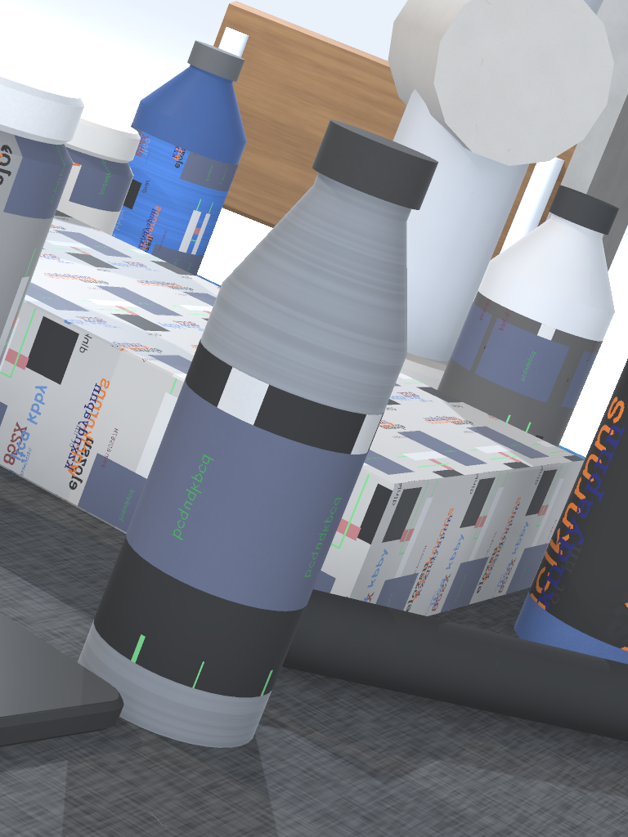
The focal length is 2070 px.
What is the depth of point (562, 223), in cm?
96.0
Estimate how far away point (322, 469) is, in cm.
52.8
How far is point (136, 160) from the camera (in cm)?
115.5
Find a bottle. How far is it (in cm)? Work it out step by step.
Pixel: (263, 451)
Edges: (152, 730), (385, 138)
Span in the image = sqrt((385 - 152)**2 + (730 - 138)**2) = 636 px
Physical span ~ 16.4 cm
Distance = focal length * physical span / span in the image = 2070 * 16.4 / 636 = 53.4 cm
